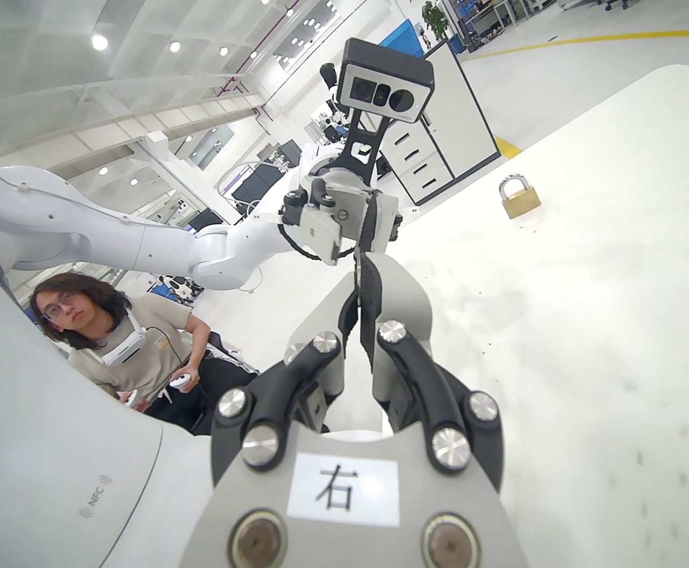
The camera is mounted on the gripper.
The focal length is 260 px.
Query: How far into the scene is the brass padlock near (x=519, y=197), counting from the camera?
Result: 362 millimetres.
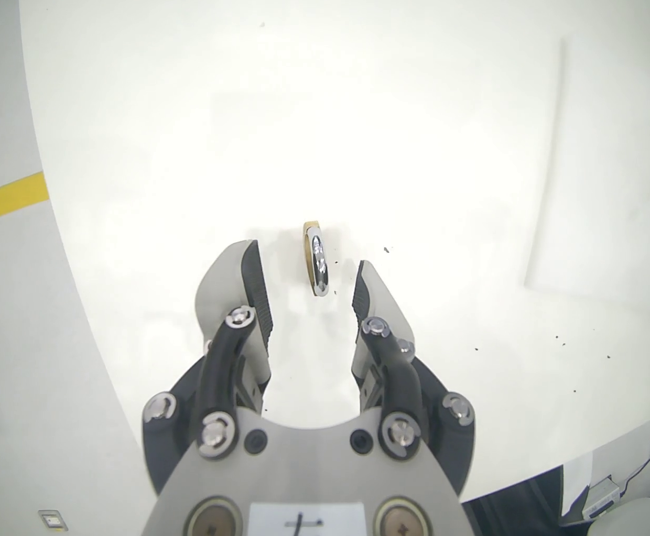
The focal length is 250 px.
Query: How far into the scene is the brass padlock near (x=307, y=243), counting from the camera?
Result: 160 millimetres.
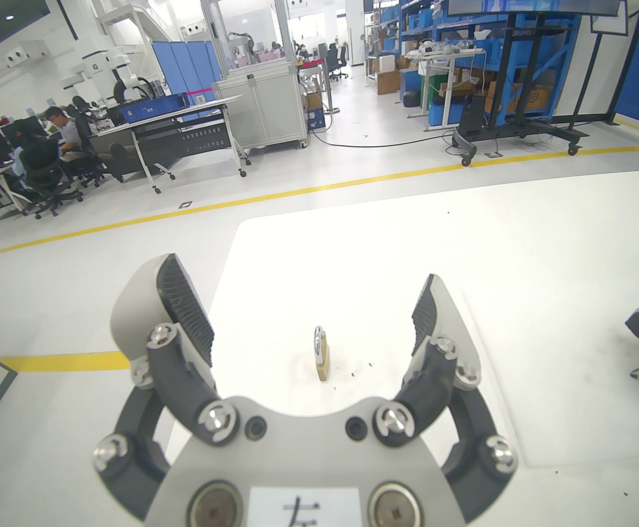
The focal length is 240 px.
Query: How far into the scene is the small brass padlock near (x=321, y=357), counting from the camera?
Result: 245 millimetres.
